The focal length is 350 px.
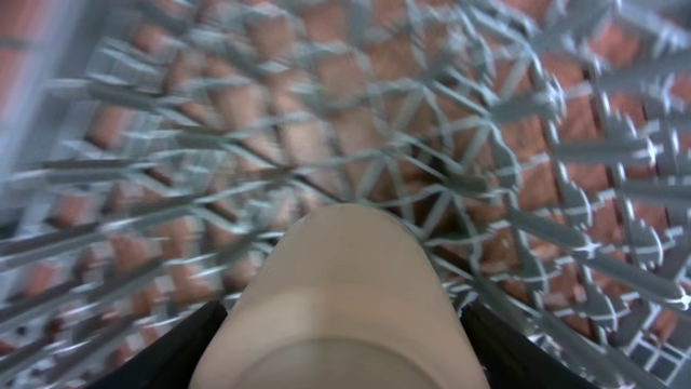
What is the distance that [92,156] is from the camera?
25.7 cm

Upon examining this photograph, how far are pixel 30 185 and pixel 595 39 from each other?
39.5cm

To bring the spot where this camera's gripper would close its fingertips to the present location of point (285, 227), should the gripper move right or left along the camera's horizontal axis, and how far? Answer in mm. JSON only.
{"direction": "left", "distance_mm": 41}

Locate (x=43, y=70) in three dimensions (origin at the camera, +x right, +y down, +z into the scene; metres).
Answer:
(-0.171, -0.070, 0.199)

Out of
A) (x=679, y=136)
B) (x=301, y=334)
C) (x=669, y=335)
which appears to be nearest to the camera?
(x=301, y=334)

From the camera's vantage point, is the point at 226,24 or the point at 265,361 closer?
the point at 265,361

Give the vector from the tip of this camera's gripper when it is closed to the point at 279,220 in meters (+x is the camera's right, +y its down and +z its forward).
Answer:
(-0.046, -0.015, 0.161)

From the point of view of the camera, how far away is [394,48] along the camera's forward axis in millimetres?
242

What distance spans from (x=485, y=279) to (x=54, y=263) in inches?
12.64

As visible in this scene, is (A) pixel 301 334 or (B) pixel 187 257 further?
(B) pixel 187 257

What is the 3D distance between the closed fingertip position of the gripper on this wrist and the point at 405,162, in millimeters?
169

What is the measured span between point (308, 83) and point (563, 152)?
6.98 inches

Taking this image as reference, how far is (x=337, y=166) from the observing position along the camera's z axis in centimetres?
25.0

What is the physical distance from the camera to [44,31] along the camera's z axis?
7.41 inches

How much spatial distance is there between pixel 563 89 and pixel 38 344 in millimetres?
430

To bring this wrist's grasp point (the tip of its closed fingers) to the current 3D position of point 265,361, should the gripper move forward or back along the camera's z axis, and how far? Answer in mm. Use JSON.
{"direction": "back", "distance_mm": 24}

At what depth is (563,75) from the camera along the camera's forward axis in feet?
0.788

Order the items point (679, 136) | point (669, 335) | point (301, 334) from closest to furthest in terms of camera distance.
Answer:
point (301, 334) < point (679, 136) < point (669, 335)

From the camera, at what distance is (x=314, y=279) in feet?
0.253

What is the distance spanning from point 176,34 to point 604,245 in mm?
337

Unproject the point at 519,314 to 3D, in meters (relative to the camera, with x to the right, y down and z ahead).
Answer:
(0.125, 0.086, 0.244)

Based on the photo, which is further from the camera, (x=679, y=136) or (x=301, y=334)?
(x=679, y=136)

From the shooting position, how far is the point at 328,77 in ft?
0.808

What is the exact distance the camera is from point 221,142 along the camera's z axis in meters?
0.250

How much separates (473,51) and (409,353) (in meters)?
0.228

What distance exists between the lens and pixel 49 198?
0.255m

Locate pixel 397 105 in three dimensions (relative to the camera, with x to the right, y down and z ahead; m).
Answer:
(0.039, -0.061, 0.245)
